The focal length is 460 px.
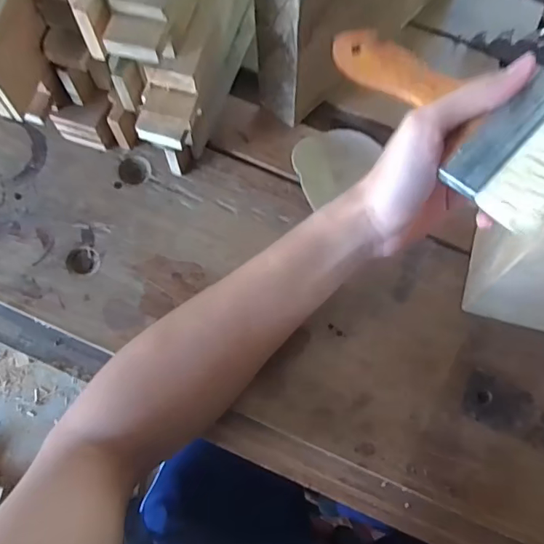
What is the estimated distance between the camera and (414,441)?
0.34 metres

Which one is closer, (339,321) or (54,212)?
(339,321)

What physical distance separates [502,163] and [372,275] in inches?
6.00

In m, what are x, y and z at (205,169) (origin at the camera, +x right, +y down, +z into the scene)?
(-0.060, -0.086, 0.435)

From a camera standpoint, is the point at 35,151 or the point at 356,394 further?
the point at 35,151

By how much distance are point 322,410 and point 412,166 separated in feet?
0.62

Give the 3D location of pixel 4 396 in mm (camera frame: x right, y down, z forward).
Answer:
(-751, 359, 1248)

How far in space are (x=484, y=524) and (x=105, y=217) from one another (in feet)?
1.32

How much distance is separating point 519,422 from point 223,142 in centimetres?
35.0

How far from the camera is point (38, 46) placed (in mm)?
376

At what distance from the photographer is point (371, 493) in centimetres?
34.3

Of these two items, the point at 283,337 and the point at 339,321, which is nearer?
the point at 283,337

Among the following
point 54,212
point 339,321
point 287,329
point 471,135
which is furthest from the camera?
point 54,212

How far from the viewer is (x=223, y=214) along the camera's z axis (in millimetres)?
418

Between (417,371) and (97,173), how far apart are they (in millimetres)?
327

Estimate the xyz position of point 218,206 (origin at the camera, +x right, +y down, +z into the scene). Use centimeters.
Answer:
(-4.7, -5.2, 42.1)

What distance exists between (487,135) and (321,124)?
22.0 cm

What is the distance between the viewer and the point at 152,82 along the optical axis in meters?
0.35

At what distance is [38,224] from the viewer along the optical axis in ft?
1.36

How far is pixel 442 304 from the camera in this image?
1.257ft

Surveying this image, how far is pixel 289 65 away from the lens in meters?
0.39

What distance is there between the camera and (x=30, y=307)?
1.274 feet

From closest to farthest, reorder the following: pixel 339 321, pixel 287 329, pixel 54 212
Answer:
pixel 287 329
pixel 339 321
pixel 54 212
